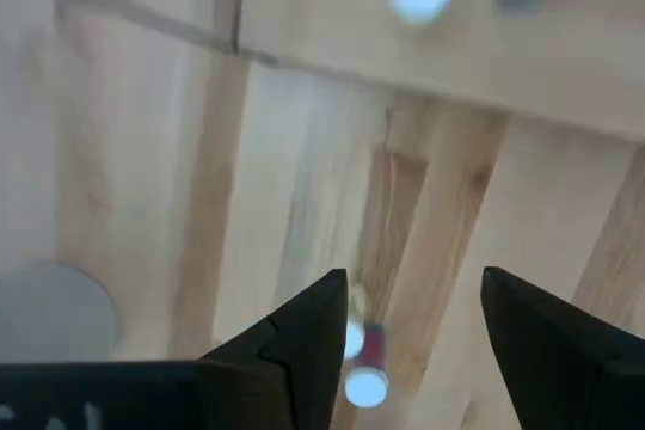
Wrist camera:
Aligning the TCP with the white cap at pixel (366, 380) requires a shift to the left.
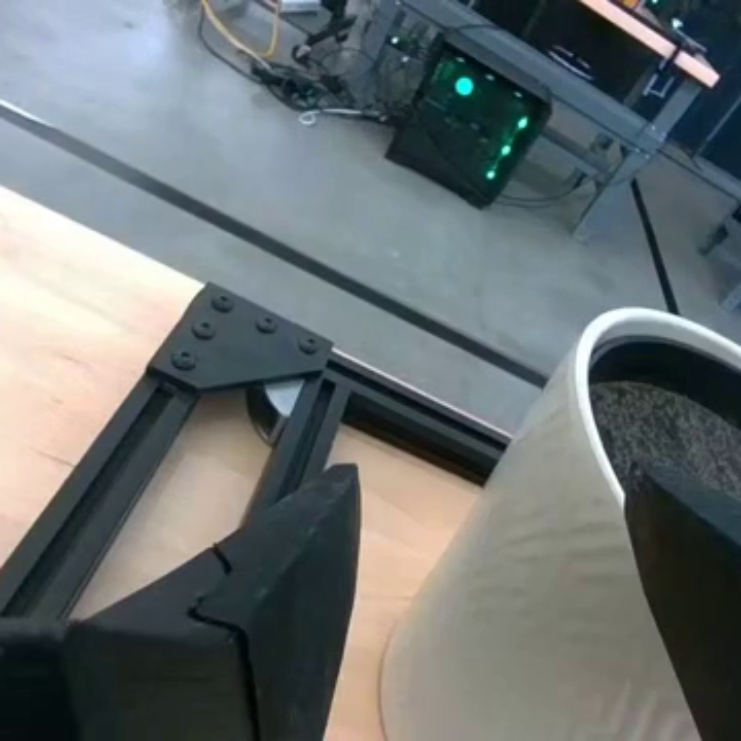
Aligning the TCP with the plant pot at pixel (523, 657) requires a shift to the right.
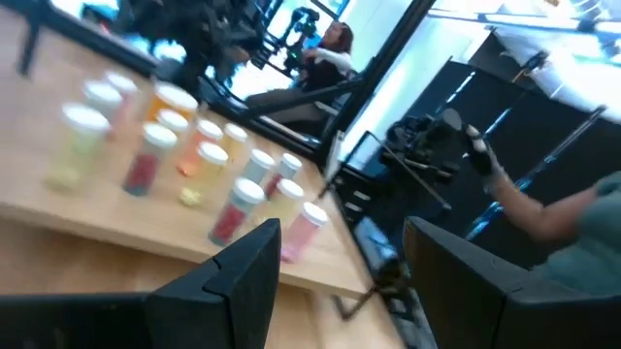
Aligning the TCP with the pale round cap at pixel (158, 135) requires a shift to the left.
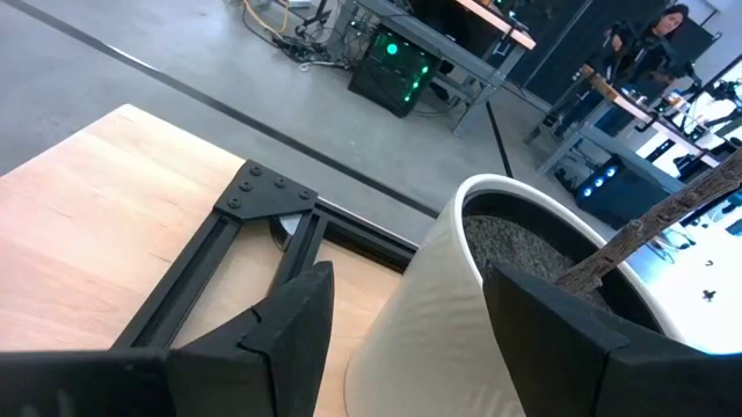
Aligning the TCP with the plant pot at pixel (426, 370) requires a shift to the right.
